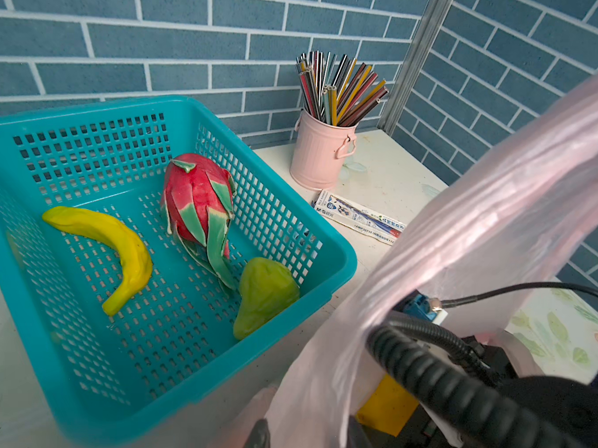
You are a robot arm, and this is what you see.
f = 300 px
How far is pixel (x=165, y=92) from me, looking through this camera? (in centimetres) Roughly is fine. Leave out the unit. 47
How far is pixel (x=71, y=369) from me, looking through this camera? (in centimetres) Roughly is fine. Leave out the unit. 19
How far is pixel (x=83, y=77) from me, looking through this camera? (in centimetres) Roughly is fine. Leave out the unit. 41
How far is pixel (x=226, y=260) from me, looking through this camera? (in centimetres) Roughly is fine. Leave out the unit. 37
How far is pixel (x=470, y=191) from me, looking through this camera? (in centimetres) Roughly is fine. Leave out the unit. 7
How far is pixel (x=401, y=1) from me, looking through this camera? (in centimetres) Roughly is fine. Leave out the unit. 63
